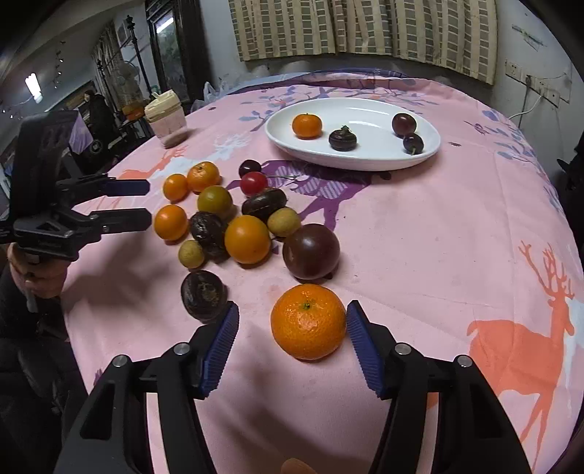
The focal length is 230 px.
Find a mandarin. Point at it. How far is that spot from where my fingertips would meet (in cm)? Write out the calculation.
Where the fingertips would meet: at (295, 310), depth ≈ 12.9 cm
Mandarin: at (308, 321), depth ≈ 11.1 cm
Forward = object depth - fingertip depth = 11.1 - 12.9 = -1.8 cm
Right of the fingertips ≈ 0.7 cm
Down from the fingertips ≈ 0.1 cm
Straight-line distance = √(forward² + right² + down²) = √((-1.8)² + 0.7² + 0.1²) = 1.9 cm
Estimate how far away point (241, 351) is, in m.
0.14
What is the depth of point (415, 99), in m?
0.43
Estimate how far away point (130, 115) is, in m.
1.93
